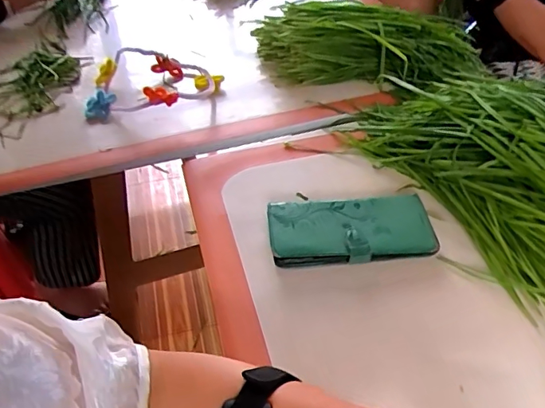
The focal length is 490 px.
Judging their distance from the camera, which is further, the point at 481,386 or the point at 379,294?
the point at 379,294

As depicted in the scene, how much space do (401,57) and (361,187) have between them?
231 mm

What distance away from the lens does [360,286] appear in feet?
1.513

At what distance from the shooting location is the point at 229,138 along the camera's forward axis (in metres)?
0.622

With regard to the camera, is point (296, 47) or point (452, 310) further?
point (296, 47)

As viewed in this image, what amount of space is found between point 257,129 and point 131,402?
15.44 inches

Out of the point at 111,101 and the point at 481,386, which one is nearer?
the point at 481,386

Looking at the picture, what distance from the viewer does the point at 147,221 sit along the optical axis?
1534 mm

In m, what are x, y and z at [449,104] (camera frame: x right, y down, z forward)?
(0.202, -0.113, 0.561)

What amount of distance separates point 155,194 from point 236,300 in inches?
45.60

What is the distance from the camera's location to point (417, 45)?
71.5cm

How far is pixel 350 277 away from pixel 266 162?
0.185 m

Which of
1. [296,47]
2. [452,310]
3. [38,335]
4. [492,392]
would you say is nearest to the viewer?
[38,335]

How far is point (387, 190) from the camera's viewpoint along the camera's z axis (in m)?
0.548

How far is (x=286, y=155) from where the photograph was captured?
59.0 centimetres

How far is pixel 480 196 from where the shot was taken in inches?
19.45

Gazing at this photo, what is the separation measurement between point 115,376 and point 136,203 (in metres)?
1.280

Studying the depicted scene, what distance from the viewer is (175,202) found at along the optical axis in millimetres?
1546

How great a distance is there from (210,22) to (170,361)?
72.4cm

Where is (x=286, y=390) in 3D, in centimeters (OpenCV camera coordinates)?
(0.9, 12.4, 32.8)

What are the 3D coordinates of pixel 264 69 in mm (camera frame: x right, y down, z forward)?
(-12, -206, 754)

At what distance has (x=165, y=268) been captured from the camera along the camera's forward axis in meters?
0.842

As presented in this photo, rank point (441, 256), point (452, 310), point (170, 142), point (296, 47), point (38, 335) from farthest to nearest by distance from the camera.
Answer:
point (296, 47)
point (170, 142)
point (441, 256)
point (452, 310)
point (38, 335)
